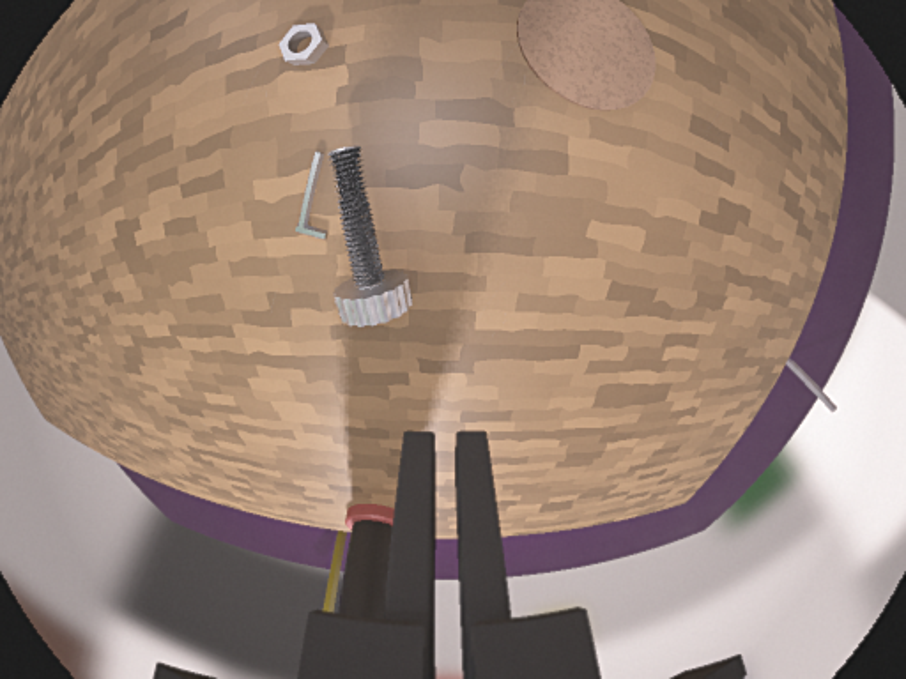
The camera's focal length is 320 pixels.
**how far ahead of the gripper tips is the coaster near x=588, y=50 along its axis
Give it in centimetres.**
13.7 cm.

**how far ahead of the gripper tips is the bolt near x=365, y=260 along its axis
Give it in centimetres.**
11.7 cm.

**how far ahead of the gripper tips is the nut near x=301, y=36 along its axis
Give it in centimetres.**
13.6 cm.

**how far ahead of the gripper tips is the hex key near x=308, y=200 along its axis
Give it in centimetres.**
14.2 cm.

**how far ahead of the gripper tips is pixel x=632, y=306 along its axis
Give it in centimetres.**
14.9 cm.

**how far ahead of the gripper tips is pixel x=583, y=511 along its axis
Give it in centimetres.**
16.5 cm.

